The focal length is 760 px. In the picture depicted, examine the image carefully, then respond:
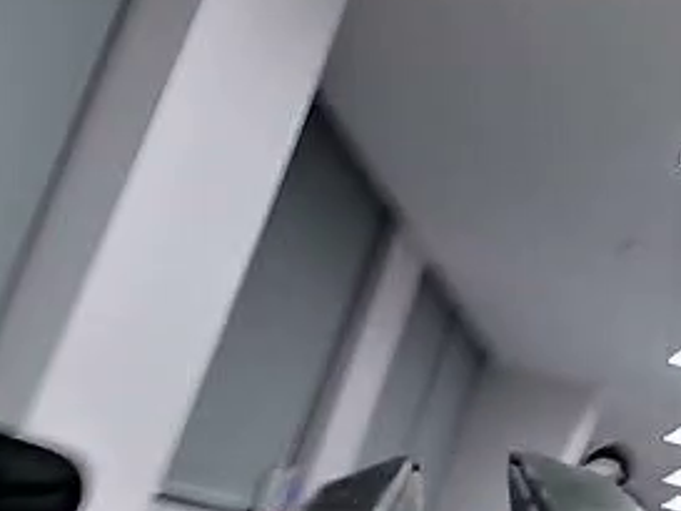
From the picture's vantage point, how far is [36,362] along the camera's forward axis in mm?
1681

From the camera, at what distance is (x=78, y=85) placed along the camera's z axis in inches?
74.11

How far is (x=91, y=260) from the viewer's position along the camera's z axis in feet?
5.675

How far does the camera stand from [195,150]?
1.924 m

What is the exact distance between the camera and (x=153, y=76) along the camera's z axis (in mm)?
1860

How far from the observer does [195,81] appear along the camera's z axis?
6.225 feet

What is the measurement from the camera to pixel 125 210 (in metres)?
1.776

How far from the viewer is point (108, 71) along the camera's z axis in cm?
191.6

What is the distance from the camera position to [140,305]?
6.035 ft
